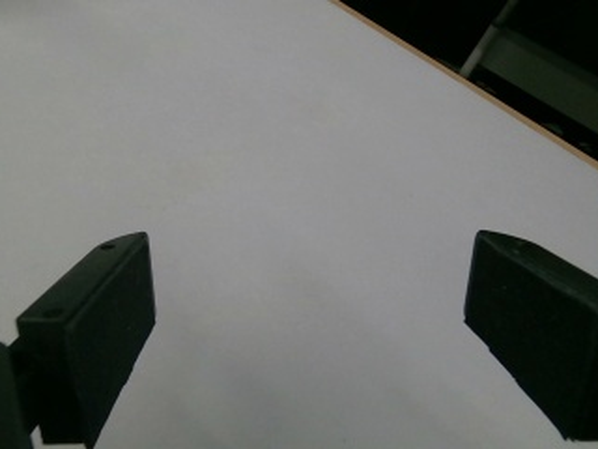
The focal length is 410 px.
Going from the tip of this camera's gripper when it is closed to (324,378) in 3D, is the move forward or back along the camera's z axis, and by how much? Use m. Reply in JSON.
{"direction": "forward", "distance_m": 0.067}

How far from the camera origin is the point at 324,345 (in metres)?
0.19

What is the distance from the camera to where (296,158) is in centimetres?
26.4

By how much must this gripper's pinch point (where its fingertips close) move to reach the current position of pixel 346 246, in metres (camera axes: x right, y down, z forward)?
(0.025, 0.006, 0.119)

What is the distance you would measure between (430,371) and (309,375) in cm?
6.3

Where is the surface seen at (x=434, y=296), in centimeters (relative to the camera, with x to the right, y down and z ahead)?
(7.4, 4.0, 22.9)

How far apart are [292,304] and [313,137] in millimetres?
131

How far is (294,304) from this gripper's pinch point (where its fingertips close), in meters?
0.09

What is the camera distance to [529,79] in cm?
161.6

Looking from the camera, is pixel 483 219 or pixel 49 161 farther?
pixel 483 219

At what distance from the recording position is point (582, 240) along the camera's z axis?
0.31 m

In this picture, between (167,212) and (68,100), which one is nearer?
(167,212)

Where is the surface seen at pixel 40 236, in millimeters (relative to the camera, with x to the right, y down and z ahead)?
(-117, 6, 177)

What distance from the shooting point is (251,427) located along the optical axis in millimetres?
158

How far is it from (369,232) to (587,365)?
0.17m

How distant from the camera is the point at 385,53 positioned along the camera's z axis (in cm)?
40.2

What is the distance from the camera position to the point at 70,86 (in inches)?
9.43

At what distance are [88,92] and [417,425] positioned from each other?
0.26 m

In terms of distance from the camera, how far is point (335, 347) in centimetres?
19.1

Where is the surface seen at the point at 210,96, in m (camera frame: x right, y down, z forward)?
(-0.061, -0.088, 0.276)

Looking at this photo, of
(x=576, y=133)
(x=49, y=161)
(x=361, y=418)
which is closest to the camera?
(x=361, y=418)

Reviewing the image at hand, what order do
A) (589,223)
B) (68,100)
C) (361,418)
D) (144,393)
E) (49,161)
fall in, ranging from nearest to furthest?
(144,393), (361,418), (49,161), (68,100), (589,223)

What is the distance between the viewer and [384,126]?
12.56 inches

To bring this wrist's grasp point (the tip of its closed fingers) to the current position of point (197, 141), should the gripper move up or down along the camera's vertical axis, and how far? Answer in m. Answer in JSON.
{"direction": "up", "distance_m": 0.057}

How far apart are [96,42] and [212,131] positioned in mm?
113

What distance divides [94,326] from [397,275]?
0.19 m

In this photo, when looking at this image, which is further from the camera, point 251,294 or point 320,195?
point 320,195
